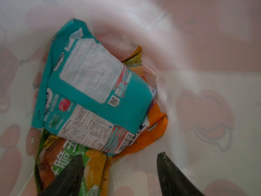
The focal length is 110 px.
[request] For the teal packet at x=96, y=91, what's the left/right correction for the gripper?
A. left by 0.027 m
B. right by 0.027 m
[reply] A.
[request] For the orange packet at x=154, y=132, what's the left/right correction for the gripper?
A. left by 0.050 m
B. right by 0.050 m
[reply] B.
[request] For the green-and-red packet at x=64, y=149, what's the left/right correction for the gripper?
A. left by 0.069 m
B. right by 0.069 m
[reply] A.
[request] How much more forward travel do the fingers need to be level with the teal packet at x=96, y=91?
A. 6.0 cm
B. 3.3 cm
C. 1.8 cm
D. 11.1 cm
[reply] A.
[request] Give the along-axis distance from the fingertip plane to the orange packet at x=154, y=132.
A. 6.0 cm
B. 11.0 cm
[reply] A.
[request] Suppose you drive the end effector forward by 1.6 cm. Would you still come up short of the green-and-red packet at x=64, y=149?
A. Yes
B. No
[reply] A.
